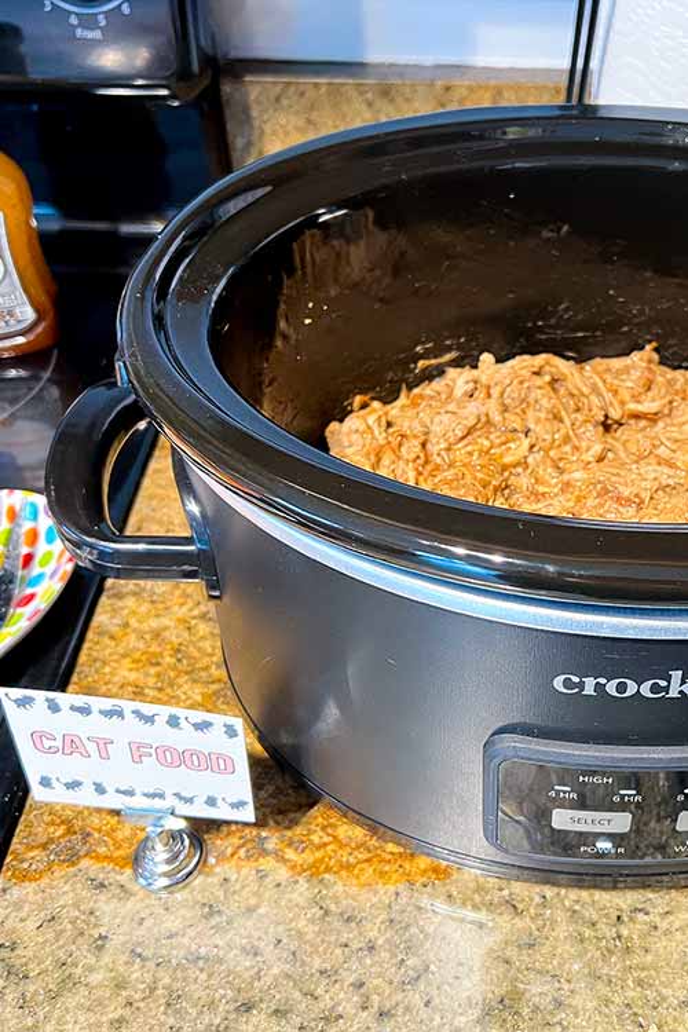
Query: gripper aperture needed for the metal sign holder?
A. 3.4 cm
B. 2.1 cm
Result: A
Query: Find the distance between the metal sign holder seen at 165,851 and the slow cooker handle seen at 90,493.
A. 17.4 cm
B. 27.3 cm
Result: A
